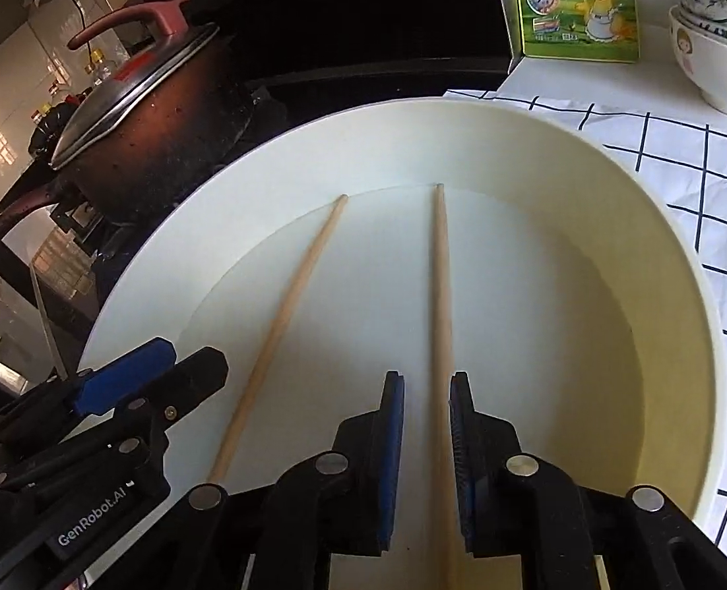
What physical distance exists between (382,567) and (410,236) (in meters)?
0.164

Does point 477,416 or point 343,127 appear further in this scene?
point 343,127

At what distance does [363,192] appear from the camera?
255mm

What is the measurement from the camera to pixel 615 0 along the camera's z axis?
0.254 meters

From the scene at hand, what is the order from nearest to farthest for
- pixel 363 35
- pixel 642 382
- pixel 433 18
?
1. pixel 642 382
2. pixel 433 18
3. pixel 363 35

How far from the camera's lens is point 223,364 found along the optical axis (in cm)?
16.2

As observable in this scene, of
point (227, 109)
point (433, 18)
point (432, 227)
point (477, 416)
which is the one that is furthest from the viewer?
point (433, 18)

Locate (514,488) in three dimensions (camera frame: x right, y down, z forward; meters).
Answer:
(0.028, 0.038, 0.068)

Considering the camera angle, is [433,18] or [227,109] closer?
[227,109]

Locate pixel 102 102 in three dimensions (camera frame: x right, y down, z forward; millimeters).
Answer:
(-203, -141, 234)

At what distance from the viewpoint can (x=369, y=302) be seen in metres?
0.205

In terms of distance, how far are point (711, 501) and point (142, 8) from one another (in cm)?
45.0

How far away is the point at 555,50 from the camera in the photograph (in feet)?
1.076

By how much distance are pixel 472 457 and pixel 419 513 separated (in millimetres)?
75

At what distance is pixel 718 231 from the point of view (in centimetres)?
16.6

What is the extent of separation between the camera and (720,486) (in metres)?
0.106

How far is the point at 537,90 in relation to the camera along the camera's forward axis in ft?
1.011

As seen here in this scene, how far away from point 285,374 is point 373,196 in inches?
4.82

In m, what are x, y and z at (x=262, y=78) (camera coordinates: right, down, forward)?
(-0.175, -0.347, 0.580)

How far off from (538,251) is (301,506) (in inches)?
6.38

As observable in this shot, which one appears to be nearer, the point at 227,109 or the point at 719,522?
the point at 719,522

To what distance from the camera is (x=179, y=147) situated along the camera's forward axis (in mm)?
274

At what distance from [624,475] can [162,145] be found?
338 millimetres
